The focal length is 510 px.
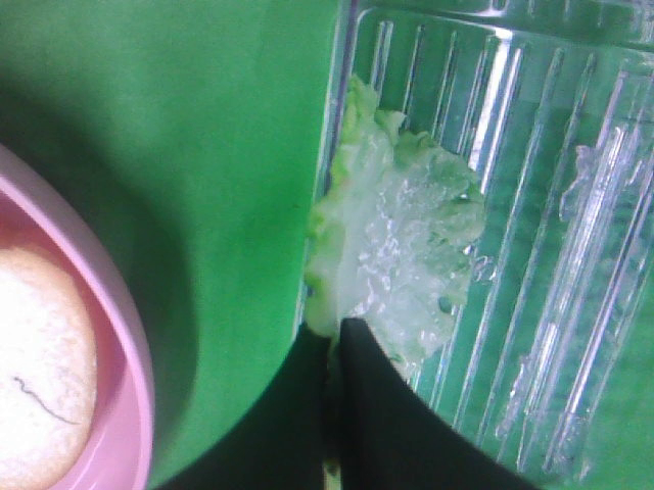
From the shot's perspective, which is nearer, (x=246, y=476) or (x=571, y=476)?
(x=246, y=476)

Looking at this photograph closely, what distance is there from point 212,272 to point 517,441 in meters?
0.140

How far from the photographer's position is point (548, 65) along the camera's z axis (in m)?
0.161

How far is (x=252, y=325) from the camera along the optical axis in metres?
0.182

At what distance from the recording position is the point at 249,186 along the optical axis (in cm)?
16.5

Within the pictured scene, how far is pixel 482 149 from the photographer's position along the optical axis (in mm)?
168

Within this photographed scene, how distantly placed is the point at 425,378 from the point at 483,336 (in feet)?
0.089

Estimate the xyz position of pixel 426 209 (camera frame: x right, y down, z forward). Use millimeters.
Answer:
(34, -6, 173)

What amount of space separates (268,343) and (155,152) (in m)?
0.077

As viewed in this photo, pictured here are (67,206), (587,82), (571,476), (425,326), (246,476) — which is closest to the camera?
(246,476)

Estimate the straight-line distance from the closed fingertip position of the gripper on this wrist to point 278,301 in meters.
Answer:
0.062

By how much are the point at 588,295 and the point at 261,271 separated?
119 millimetres

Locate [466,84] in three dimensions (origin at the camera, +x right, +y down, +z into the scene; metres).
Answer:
(0.044, -0.045, 0.161)

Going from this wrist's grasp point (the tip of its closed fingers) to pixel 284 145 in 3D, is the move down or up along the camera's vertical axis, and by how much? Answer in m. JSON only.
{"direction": "up", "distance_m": 0.057}

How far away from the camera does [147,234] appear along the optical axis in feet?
0.553

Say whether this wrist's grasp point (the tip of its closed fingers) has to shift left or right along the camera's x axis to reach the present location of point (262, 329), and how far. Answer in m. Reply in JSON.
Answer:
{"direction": "left", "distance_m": 0.023}

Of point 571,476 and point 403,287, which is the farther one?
point 571,476

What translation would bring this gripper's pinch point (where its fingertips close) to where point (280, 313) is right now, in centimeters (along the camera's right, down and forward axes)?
(-1.7, 0.0, 6.1)

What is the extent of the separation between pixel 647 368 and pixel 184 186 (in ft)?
0.611

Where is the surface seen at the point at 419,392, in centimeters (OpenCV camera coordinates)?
(3.5, 6.3, 19.6)

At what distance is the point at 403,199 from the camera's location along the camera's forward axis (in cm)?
17.0

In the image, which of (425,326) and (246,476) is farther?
(425,326)

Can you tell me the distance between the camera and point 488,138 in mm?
167

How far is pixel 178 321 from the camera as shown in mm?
180

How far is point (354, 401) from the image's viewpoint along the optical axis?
0.088 m

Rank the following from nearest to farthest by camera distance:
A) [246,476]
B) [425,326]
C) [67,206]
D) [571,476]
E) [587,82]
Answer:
[246,476], [67,206], [587,82], [425,326], [571,476]

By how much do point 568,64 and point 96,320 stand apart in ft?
0.536
